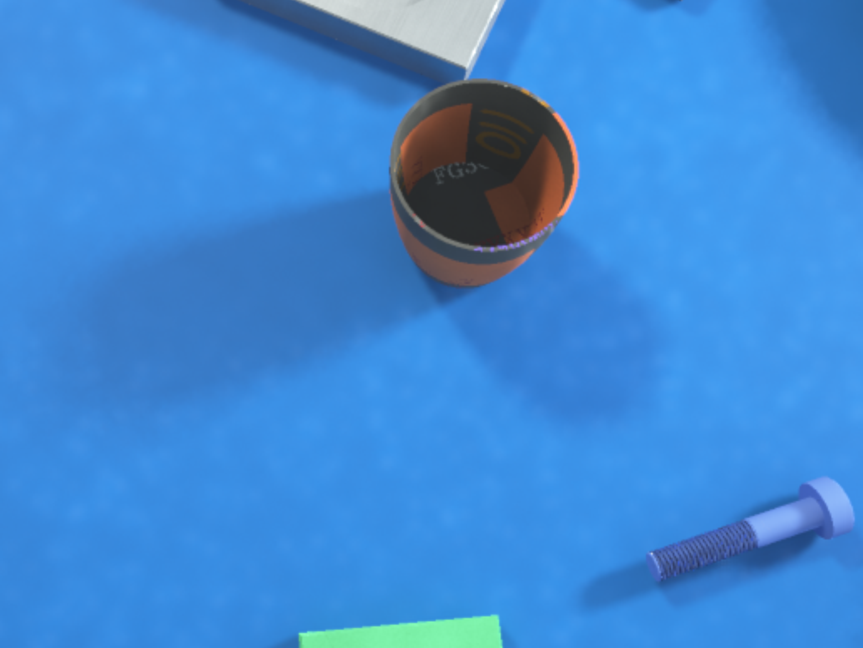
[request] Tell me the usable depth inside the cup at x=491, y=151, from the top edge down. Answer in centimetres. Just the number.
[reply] 4
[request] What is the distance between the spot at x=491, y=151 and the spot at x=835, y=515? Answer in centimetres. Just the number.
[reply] 13
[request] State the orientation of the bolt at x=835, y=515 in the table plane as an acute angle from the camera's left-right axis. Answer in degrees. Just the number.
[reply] 19
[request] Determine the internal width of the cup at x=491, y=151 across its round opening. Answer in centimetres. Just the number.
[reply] 5
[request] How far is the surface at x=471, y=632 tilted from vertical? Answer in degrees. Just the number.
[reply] 90
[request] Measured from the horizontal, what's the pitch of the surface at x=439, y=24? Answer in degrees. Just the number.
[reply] 0
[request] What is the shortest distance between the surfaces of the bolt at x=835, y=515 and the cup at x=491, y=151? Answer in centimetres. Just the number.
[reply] 8
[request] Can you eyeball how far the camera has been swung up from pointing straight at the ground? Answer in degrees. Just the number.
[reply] 16
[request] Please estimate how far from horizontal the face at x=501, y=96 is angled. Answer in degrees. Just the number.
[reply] 88
